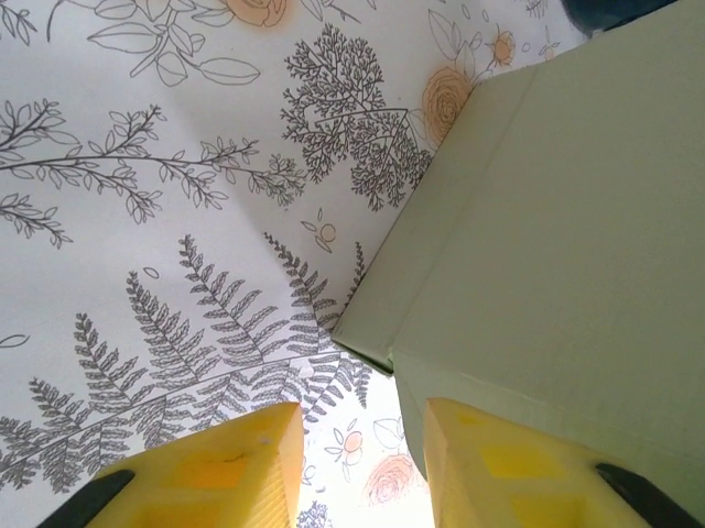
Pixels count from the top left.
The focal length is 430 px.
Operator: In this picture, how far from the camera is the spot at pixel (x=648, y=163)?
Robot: Roughly 0.10 metres from the viewpoint.
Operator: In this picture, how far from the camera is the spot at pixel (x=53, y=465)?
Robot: Roughly 0.13 metres from the viewpoint.
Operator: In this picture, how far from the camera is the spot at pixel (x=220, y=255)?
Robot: Roughly 0.15 metres from the viewpoint.
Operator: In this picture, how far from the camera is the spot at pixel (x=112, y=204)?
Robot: Roughly 0.13 metres from the viewpoint.
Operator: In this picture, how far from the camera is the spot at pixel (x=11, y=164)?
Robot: Roughly 0.11 metres from the viewpoint.
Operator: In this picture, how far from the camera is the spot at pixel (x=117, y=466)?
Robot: Roughly 0.07 metres from the viewpoint.
